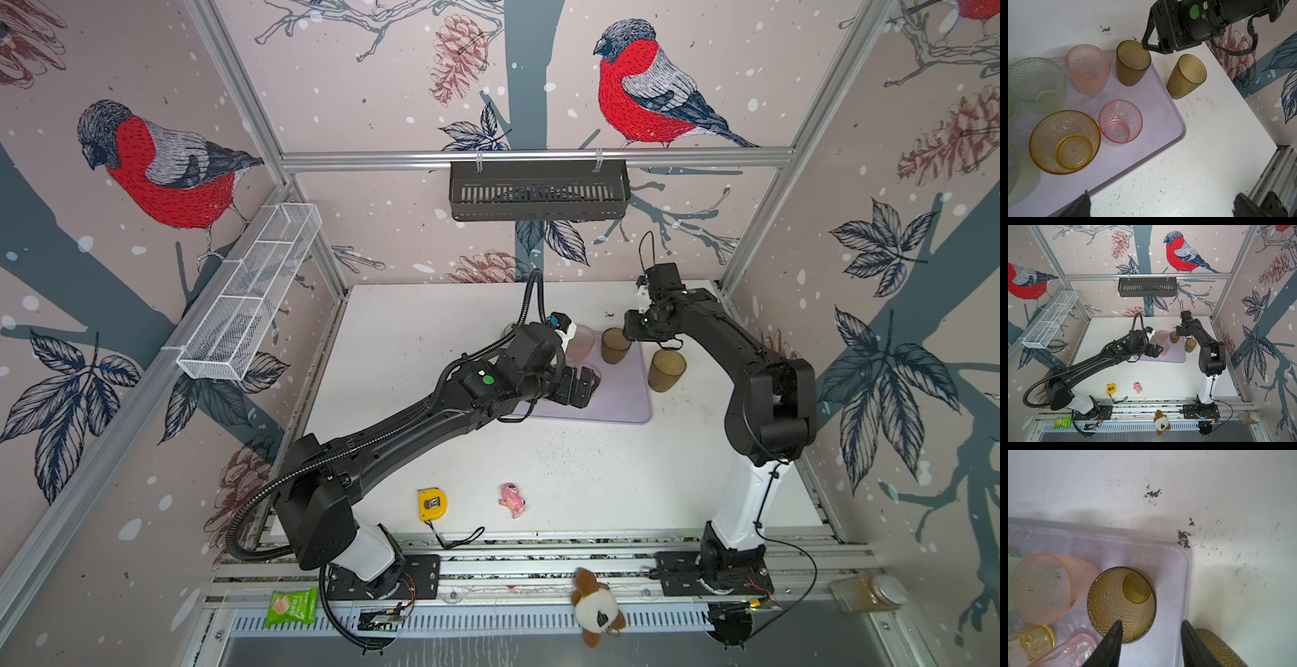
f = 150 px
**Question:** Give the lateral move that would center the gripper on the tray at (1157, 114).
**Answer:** 0.007 m to the left.

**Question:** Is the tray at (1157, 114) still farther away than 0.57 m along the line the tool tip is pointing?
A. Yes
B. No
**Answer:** B

